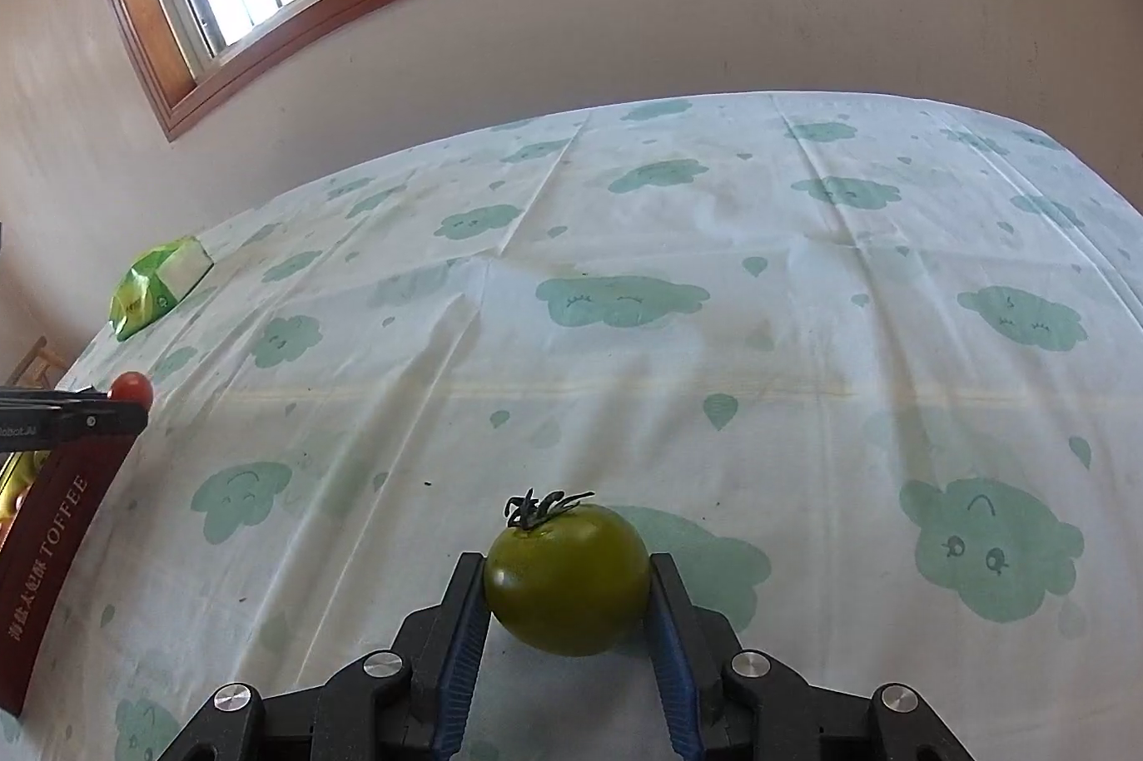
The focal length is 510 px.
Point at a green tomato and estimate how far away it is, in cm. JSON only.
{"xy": [567, 582], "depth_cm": 9.9}
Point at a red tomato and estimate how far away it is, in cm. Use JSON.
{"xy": [132, 387], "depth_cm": 20.6}
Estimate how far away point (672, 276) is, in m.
0.21
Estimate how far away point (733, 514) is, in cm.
13.5
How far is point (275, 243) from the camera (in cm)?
44.5
